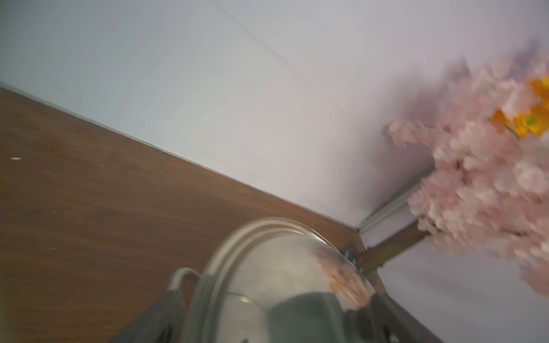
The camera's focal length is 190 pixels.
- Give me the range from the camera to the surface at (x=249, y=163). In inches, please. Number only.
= 21.9
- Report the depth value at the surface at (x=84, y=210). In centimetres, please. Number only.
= 29.6
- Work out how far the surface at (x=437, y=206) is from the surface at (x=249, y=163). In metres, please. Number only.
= 0.477
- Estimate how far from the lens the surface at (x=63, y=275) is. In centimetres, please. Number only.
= 23.7
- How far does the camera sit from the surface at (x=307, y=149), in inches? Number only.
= 22.1
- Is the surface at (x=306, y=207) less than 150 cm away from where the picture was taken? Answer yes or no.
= yes
